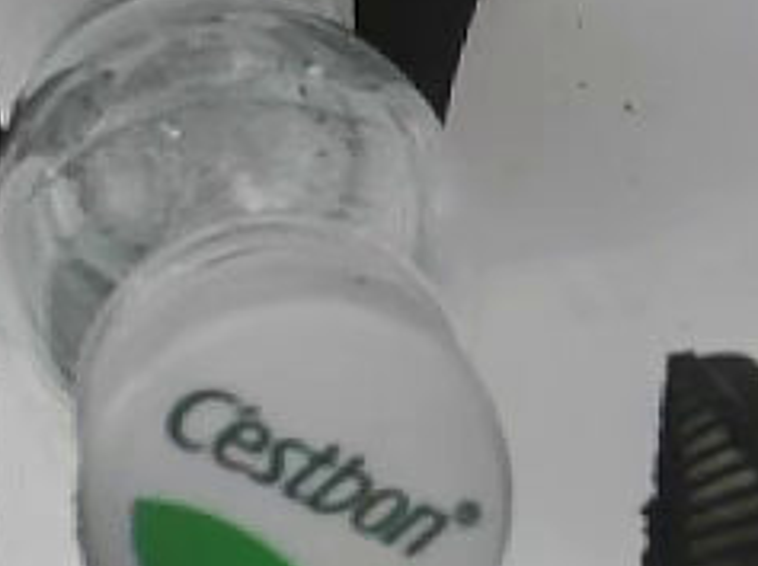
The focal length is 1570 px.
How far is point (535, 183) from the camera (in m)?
0.29
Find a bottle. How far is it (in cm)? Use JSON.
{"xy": [286, 398], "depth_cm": 11.0}
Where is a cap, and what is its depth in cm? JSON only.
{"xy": [292, 497], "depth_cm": 11.1}
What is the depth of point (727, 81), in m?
0.29
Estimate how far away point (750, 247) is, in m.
0.30
